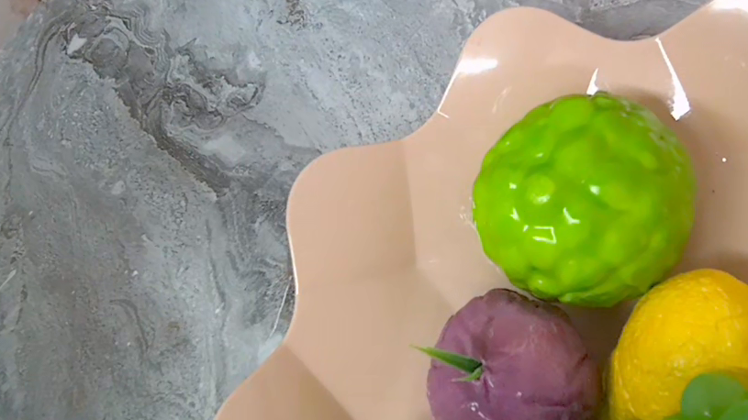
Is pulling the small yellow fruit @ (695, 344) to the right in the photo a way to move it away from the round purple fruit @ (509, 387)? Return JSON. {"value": "yes"}
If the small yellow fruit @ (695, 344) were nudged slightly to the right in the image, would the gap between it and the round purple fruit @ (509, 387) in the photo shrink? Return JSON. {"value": "no"}
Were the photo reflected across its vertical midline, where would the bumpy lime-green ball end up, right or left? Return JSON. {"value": "left"}
